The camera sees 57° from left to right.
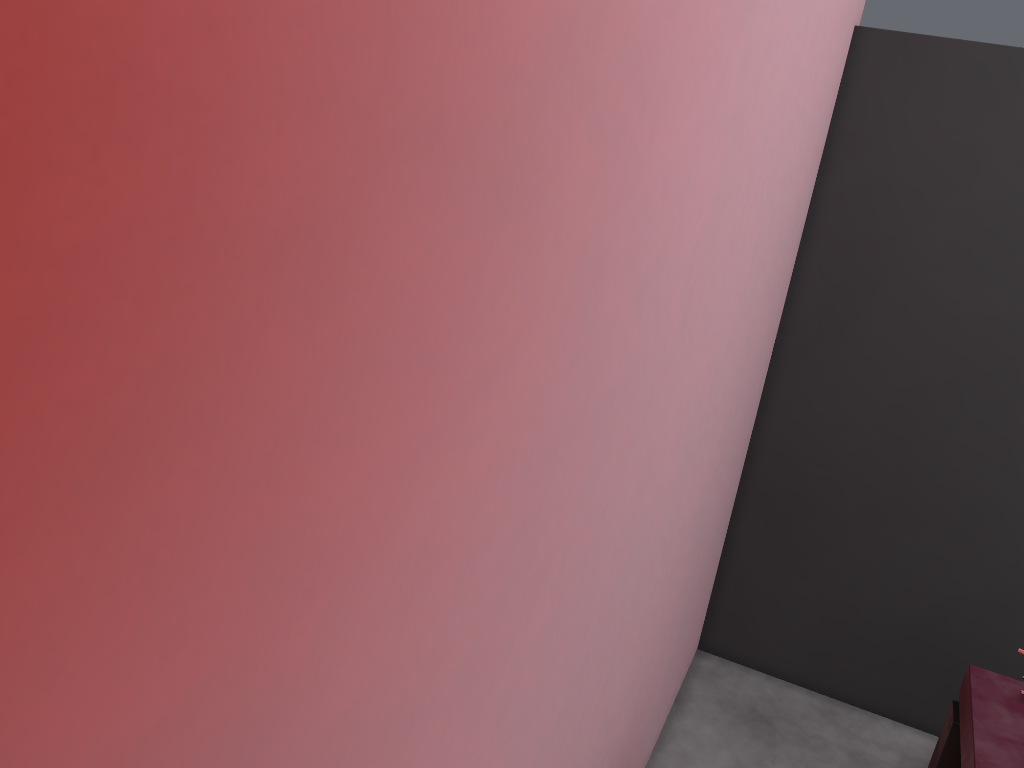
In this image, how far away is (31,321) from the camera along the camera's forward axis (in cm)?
24.9

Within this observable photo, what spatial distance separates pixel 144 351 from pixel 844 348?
210.4cm

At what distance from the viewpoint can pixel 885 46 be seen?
6.562ft

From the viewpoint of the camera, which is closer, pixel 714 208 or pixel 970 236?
pixel 714 208

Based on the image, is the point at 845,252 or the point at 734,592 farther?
the point at 734,592

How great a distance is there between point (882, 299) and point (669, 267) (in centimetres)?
136.4

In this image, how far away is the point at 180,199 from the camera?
288 millimetres

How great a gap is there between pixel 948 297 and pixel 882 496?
49.7cm

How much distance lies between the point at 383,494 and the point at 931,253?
1.905 m

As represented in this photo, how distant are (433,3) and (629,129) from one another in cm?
33.0

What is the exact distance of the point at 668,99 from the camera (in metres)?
0.780

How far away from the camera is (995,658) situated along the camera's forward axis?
2.248m

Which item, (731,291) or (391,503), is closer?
(391,503)

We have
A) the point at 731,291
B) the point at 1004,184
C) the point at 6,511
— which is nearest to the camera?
the point at 6,511

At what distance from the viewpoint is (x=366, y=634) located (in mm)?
504

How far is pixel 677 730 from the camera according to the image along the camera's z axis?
7.343ft

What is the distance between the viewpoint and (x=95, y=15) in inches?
9.54

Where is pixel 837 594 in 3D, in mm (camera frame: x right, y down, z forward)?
(815, 527, 2362)

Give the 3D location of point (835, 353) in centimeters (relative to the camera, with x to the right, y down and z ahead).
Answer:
(75.7, -7.1, 220.9)

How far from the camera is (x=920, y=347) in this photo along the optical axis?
2131mm

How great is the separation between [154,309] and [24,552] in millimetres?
80

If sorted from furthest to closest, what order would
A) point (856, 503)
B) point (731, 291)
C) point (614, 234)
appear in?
point (856, 503)
point (731, 291)
point (614, 234)

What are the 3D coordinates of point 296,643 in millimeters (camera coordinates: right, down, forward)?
(-99, 119, 434)
